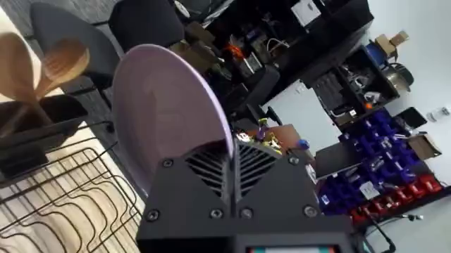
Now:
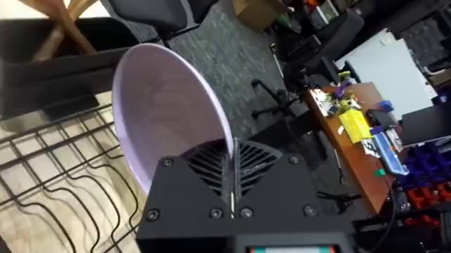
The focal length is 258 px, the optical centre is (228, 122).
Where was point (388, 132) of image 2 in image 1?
[306, 167]
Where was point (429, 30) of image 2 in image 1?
[331, 81]
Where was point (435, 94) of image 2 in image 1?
[340, 133]
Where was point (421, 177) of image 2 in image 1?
[338, 205]
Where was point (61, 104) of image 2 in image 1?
[17, 163]
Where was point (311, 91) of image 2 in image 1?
[237, 134]
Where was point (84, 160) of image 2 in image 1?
[32, 209]
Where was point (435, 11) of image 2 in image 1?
[332, 67]
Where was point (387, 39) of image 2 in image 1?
[301, 88]
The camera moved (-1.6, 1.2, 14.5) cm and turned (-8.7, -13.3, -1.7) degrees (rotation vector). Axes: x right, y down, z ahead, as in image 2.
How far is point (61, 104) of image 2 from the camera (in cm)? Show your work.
In image 1: (17, 163)
Lens distortion: small
Without the rotation = (17, 163) rotated by (8.7, 13.3, 1.7) degrees = (103, 116)
Parallax in x = 103 - 61 = 42 px
Pixels from centre = 103 - 228 = -125 px
Depth = (focal length * move right - pixels from centre * move ahead) / parallax = (258 * (-1.6) - (-125) * 14.5) / 42 = (-412.8 - (-1812.5)) / 42 = 1399.7 / 42 = 33.3 cm
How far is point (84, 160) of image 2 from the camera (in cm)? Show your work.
In image 1: (32, 209)
Lens distortion: small
Without the rotation = (32, 209) rotated by (8.7, 13.3, 1.7) degrees = (117, 155)
Parallax in x = 117 - 84 = 33 px
Pixels from centre = 117 - 228 = -111 px
Depth = (focal length * move right - pixels from centre * move ahead) / parallax = (258 * (-1.6) - (-111) * 14.5) / 33 = (-412.8 - (-1609.5)) / 33 = 1196.7 / 33 = 36.3 cm
